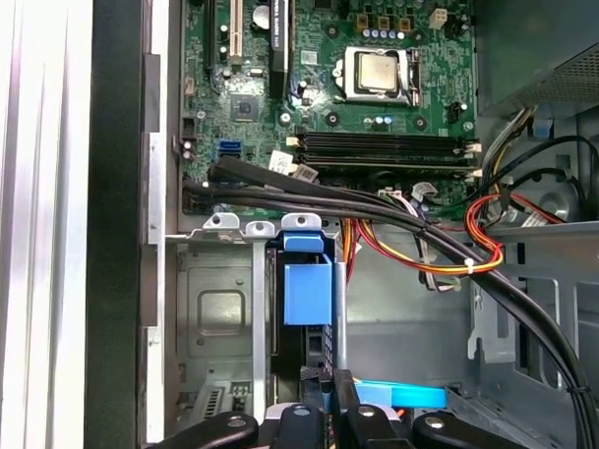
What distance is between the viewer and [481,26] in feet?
1.11

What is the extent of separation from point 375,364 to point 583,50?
266 mm

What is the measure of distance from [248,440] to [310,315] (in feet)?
0.24

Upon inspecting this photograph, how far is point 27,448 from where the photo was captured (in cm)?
29.5

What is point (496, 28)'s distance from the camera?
1.047 feet

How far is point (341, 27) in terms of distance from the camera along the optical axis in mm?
328

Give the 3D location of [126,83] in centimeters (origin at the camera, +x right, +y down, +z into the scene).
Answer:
(-6.6, -5.4, 14.9)

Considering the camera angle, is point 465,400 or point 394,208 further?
point 465,400

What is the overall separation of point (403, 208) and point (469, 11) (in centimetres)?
20.0

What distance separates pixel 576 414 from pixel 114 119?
0.868 ft

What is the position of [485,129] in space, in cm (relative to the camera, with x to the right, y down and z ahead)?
(16.6, -8.5, 34.6)

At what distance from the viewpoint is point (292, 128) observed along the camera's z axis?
1.038 ft

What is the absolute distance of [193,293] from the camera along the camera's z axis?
0.31m

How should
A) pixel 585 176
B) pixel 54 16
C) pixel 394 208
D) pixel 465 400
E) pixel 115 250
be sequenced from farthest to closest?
pixel 585 176 > pixel 54 16 > pixel 465 400 > pixel 394 208 > pixel 115 250

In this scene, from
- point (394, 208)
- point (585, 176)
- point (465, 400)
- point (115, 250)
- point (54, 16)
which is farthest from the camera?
point (585, 176)

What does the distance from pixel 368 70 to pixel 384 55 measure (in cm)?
2.0

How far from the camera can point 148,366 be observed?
0.15 meters

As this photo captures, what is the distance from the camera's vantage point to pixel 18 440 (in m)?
0.29

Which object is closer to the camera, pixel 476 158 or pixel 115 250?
pixel 115 250

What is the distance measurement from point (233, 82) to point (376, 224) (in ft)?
0.54

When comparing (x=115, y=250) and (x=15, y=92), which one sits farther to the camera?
(x=15, y=92)

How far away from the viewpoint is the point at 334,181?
309 millimetres

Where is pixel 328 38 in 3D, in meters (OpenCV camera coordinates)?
(0.024, -0.155, 0.326)
